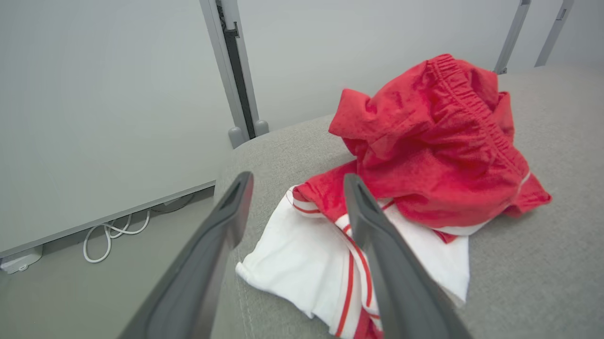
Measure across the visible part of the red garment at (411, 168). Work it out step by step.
Actual size: about 12.5 cm
Edges: (381, 88), (435, 230)
Size in pixels = sqrt((435 - 381)^2 + (230 - 88)^2) = 152 px
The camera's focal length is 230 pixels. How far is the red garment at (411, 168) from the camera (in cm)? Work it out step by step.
Distance from the camera = focal length * actual size / size in pixels = 230 * 12.5 / 152 = 18.9 cm
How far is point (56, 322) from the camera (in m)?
0.507
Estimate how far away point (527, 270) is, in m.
0.178
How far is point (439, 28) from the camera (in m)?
0.731
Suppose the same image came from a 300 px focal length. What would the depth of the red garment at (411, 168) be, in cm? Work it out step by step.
Distance from the camera = focal length * actual size / size in pixels = 300 * 12.5 / 152 = 24.7 cm
